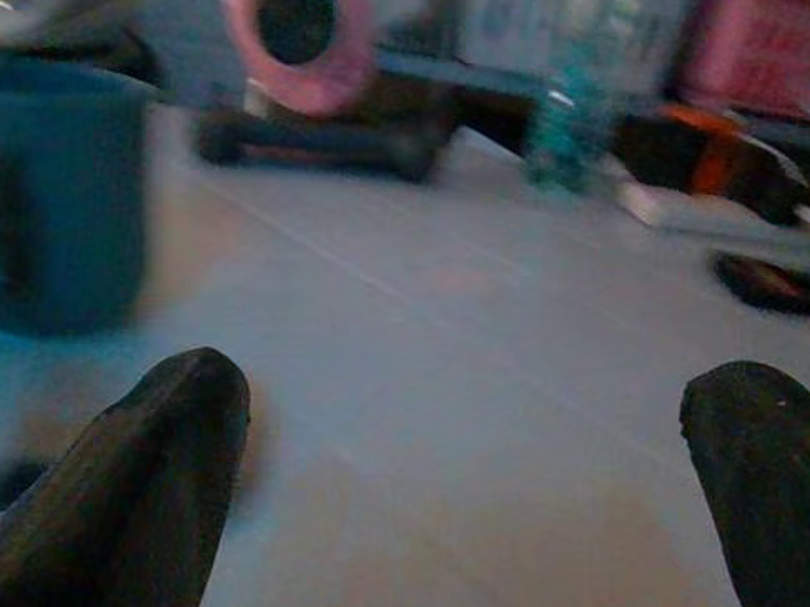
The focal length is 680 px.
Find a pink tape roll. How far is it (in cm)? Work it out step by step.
Pixel: (318, 88)
Endpoints: (233, 36), (371, 36)
Apparent span = 371 - 233 = 138 px
True span ≈ 12.0 cm
Distance from the camera = focal length × true span / apparent span = 680 × 12.0 / 138 = 59.1 cm
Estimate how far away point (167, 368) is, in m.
0.089
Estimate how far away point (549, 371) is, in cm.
30.2
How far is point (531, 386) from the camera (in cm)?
28.7
